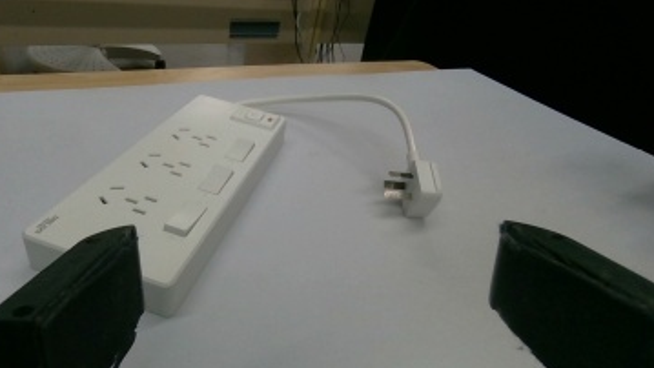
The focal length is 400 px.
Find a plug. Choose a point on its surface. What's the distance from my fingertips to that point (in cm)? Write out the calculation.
Where the fingertips would meet: at (309, 243), depth: about 11.4 cm
Plug: at (412, 190), depth: about 29.5 cm
Ahead = object depth - fingertip depth = 29.5 - 11.4 = 18.1 cm
Right of the fingertips: about 9.3 cm
Down from the fingertips: about -2.7 cm
Total distance = sqrt(ahead^2 + right^2 + down^2) = sqrt(18.1^2 + 9.3^2 + (-2.7)^2) = 20.5 cm
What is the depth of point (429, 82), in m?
0.578
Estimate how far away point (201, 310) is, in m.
0.212
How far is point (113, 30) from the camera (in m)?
1.362
